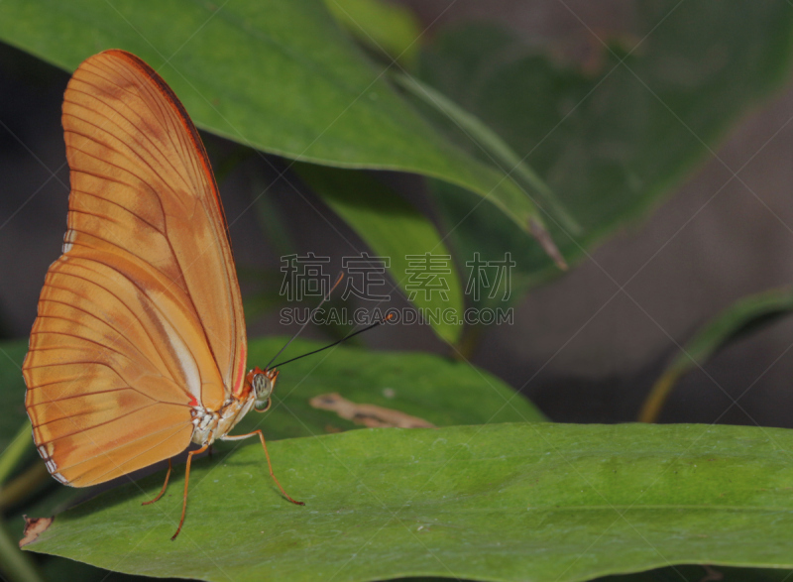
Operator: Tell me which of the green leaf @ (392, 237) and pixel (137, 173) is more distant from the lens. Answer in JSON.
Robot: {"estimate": "green leaf @ (392, 237)"}
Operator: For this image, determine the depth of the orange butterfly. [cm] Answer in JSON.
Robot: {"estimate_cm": 9.8}
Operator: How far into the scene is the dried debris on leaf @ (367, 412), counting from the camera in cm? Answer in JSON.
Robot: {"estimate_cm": 11.2}
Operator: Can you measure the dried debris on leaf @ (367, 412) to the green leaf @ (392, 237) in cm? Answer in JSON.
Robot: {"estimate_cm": 2.4}
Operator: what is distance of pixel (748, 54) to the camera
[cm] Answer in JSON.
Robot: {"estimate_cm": 15.2}
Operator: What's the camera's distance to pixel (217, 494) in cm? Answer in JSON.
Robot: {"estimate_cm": 9.0}
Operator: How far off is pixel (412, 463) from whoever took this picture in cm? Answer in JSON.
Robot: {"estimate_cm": 8.6}
